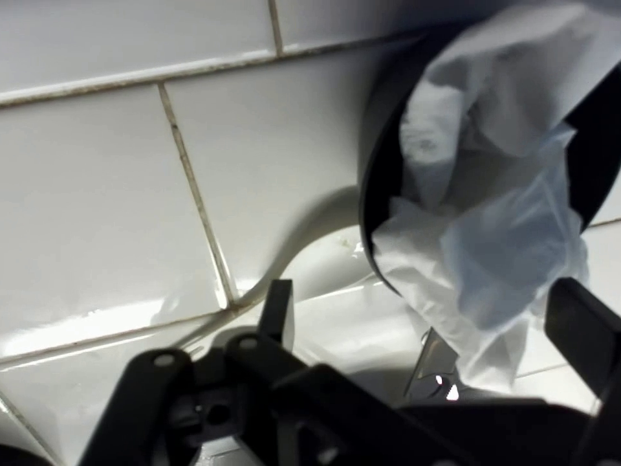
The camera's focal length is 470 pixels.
1. Determine whether the black cup at 605,149 is positioned farther from the camera than point 240,307. Format: JSON
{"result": false}
2. which is deeper point 41,324 or point 185,68
Format: JSON
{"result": "point 41,324"}
3. Tell me the distance between point 107,58 and the black cup at 605,149. Give it in cm. Format: JSON
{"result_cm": 16.5}
